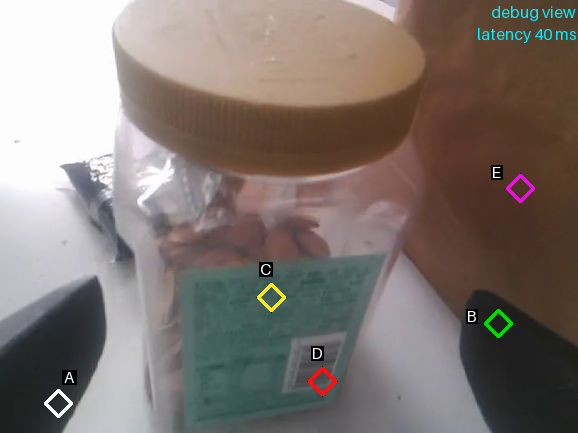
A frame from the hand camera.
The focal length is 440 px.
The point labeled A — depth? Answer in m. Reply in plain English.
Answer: Roughly 0.099 m.
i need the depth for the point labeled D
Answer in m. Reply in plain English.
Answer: 0.177 m or so.
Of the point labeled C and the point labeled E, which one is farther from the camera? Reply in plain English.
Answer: The point labeled E, by depth.
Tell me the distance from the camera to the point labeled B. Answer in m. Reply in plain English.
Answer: Its depth is about 0.104 m.
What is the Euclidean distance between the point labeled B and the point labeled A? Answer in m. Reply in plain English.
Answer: Roughly 0.100 m in a straight line.
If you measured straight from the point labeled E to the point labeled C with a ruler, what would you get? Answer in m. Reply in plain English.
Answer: I get 0.109 m.
